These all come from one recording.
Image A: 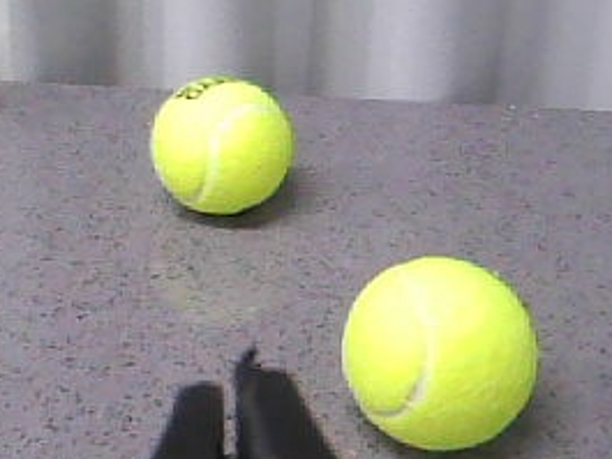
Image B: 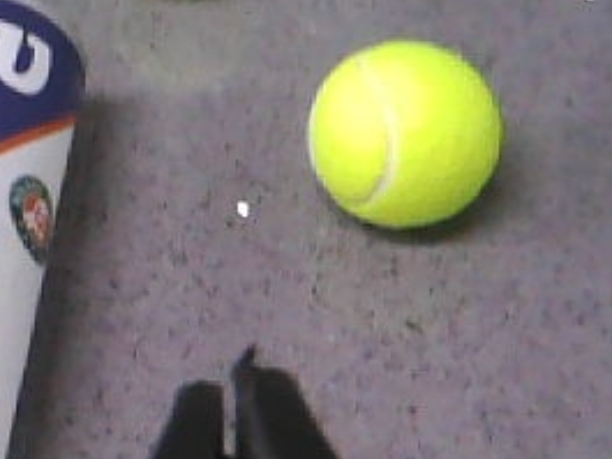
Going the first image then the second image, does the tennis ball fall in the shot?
No
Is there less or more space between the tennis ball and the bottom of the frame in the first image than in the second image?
Less
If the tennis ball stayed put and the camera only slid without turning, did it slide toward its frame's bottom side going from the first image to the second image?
Yes
